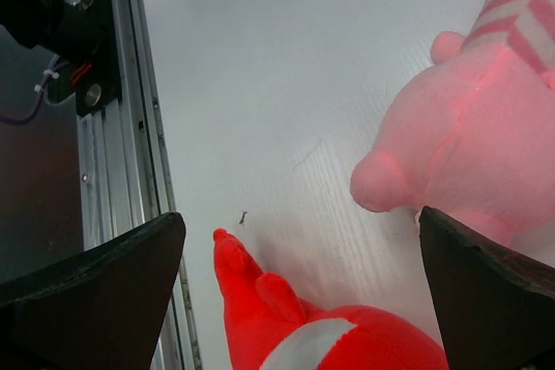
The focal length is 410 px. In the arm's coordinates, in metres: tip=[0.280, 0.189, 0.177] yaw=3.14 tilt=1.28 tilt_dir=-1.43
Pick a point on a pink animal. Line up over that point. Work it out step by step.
Pink animal: at (482, 142)
Where the gripper would land: (405, 269)
Error right in the image ≈ 0.064 m
Error up in the image ≈ 0.050 m
Image right, in the arm's axes = (cos(yaw), sin(yaw)) = (cos(3.14), sin(3.14)) = (-1.000, 0.002)
Image up, in the arm's axes = (-sin(yaw), cos(yaw)) = (-0.002, -1.000)
Move = error right · image right + error up · image up = 0.064 · (-1.000, 0.002) + 0.050 · (-0.002, -1.000) = (-0.064, -0.050) m
Goal = tip + move = (0.280, 0.189) + (-0.064, -0.050) = (0.216, 0.139) m
Distance to move = √((-0.064)² + (-0.050)²) = 0.081 m
Lined up before the move (within 0.02 m)? 0.081 ≥ 0.02, so no
